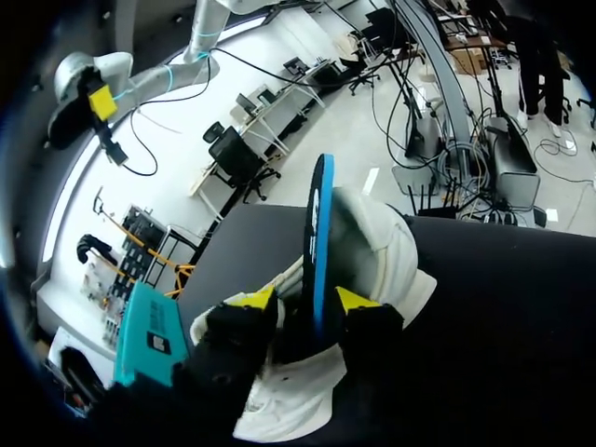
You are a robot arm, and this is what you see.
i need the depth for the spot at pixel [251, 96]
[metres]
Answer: 3.03 m
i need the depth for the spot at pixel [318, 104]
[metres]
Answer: 3.92 m
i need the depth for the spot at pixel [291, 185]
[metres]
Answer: 2.29 m
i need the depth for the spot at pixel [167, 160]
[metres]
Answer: 2.44 m
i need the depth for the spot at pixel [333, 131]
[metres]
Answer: 2.53 m
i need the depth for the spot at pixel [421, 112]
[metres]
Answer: 1.48 m
